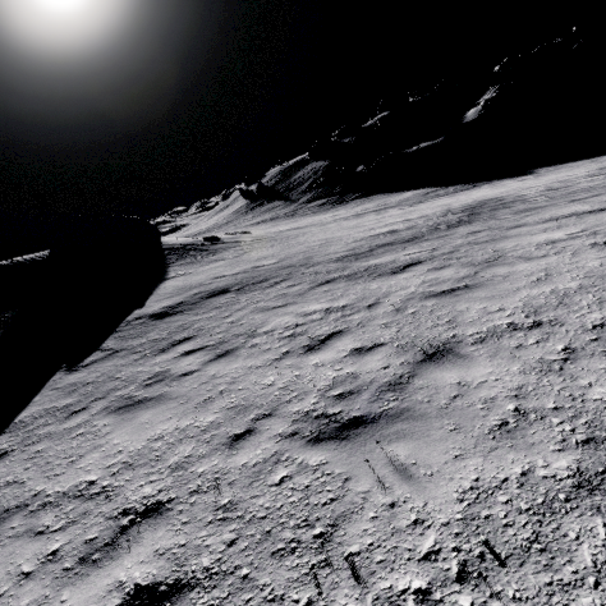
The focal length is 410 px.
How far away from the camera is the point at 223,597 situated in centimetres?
294

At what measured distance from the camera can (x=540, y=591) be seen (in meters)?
2.37

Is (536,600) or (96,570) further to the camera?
(96,570)

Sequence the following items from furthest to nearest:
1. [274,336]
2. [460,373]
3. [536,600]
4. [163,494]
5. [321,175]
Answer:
[321,175]
[274,336]
[460,373]
[163,494]
[536,600]

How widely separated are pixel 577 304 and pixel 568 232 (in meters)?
4.90

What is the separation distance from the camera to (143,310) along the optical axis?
13.9 m

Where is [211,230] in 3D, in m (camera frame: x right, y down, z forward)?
(-14.55, -11.40, 65.50)

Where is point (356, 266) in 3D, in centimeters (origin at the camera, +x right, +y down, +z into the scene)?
(154, -104, 1192)

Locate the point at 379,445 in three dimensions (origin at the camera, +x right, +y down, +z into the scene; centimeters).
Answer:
(76, 143, 405)

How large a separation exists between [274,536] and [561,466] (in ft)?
7.77

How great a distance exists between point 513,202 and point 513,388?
15646 mm

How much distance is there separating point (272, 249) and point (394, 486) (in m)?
17.4

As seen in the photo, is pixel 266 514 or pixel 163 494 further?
pixel 163 494

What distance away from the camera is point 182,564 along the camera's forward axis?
3.34 metres

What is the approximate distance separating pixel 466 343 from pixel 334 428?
7.49 feet

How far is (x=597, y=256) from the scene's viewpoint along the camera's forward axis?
7.34 m

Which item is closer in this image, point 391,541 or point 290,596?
point 290,596

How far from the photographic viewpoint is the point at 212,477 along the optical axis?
14.2ft

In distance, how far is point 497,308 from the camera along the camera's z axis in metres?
6.27

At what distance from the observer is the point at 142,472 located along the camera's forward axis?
4.84 m

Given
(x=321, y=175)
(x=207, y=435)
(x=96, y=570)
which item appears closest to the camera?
(x=96, y=570)

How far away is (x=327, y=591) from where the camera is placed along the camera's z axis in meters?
2.75

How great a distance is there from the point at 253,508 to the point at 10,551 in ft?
8.71
